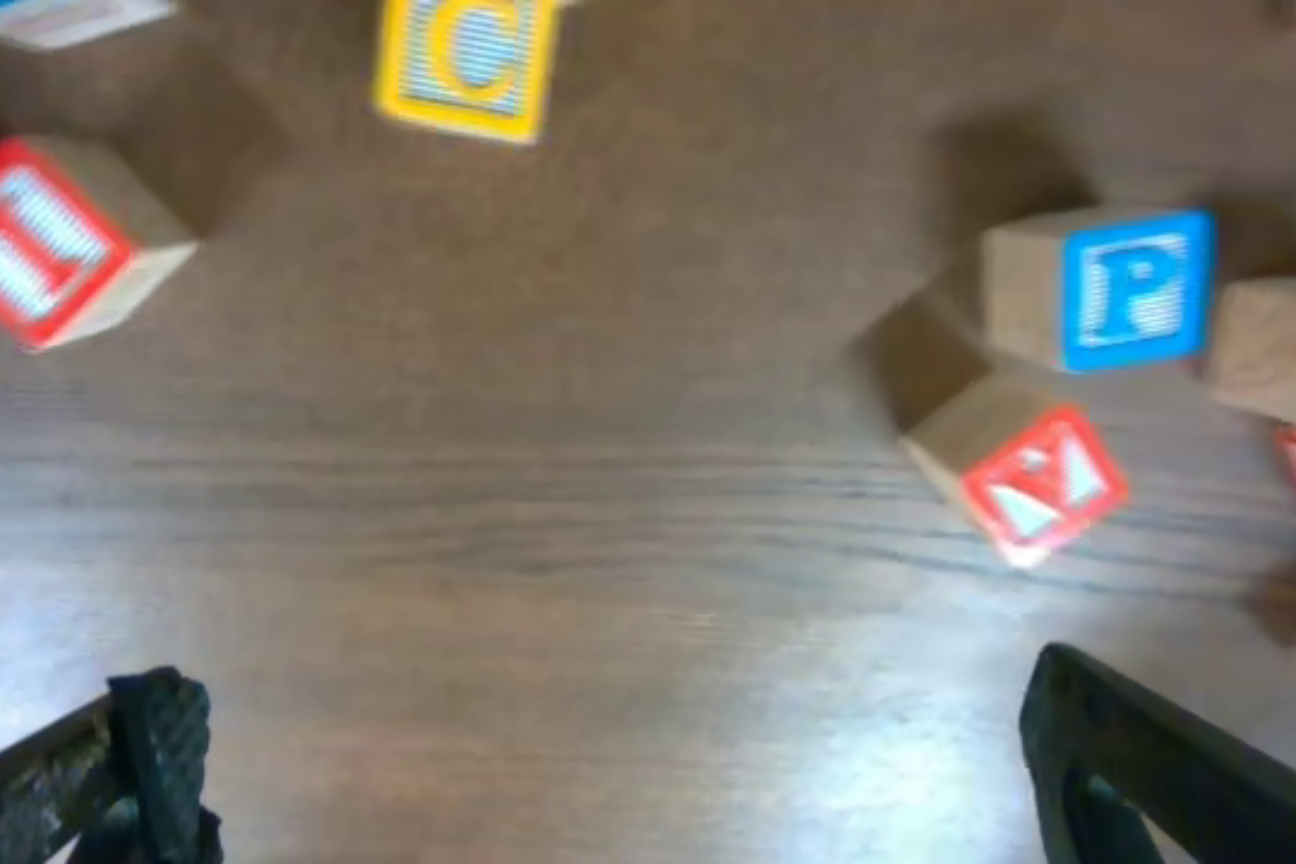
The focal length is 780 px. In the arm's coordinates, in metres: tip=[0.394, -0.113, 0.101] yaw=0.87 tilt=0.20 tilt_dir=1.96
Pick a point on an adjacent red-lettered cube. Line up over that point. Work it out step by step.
Adjacent red-lettered cube: pixel (1047, 481)
Going straight down, the gripper lands at: (547, 447)
Error right in the picture: about 0.114 m
Error up in the picture: about 0.000 m
Picture right, in the arm's axes = (cos(yaw), sin(yaw)) = (cos(0.87), sin(0.87)) = (0.645, 0.764)
Picture up, in the arm's axes = (-sin(yaw), cos(yaw)) = (-0.764, 0.645)
Move = error right * picture right + error up * picture up = 0.114 * (0.645, 0.764) + 0.000 * (-0.764, 0.645) = (0.074, 0.087) m
Goal = tip + move = (0.394, -0.113) + (0.074, 0.087) = (0.468, -0.026) m
Distance to move = sqrt(0.074^2 + 0.087^2) = 0.114 m
Lined up before the move (within 0.02 m)? 0.114 >= 0.02, so no
